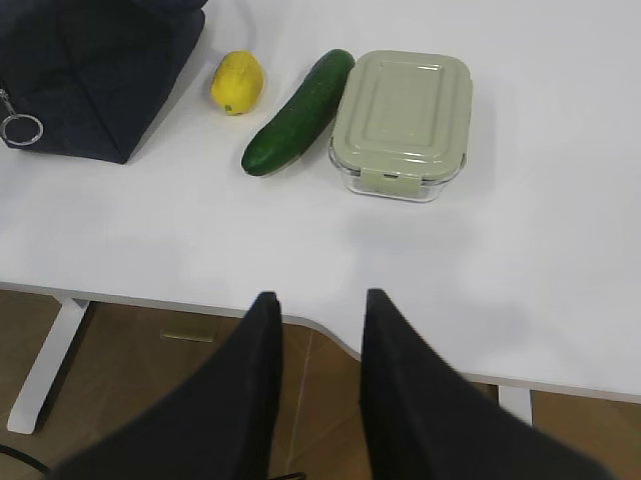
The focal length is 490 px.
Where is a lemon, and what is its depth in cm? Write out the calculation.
Pixel: (238, 79)
Edge pixels: (217, 103), (258, 62)
Apparent size = √((258 − 217)² + (103 − 62)²) = 58 px
Actual size ≈ 5.8 cm
Distance from the camera = focal length × actual size / apparent size = 490 × 5.8 / 58 = 49.0 cm
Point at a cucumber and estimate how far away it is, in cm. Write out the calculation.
Pixel: (296, 125)
Edge pixels: (286, 103), (321, 132)
Apparent size = √((321 − 286)² + (132 − 103)²) = 45 px
Actual size ≈ 4.0 cm
Distance from the camera = focal length × actual size / apparent size = 490 × 4.0 / 45 = 43.6 cm
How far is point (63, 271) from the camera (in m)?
0.396
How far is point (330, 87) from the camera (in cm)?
44.8
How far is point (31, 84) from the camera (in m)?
0.377
